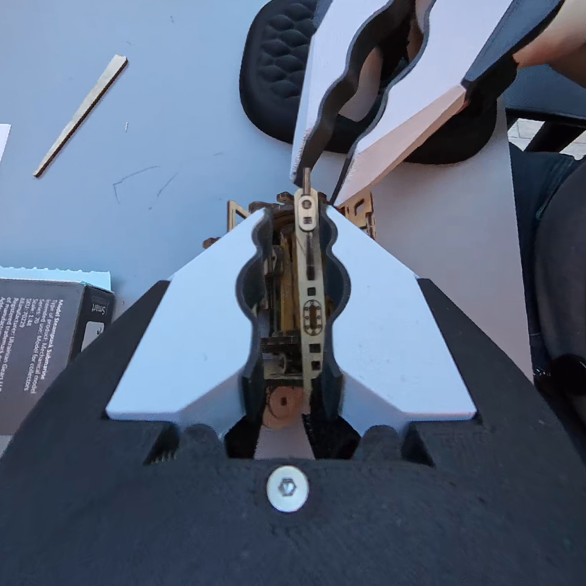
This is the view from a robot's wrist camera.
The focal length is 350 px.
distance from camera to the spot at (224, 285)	94 millimetres
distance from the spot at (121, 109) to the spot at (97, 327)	149 millimetres
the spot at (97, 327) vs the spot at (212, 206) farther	the spot at (212, 206)
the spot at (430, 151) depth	225 millimetres
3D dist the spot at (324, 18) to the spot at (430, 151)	123 millimetres
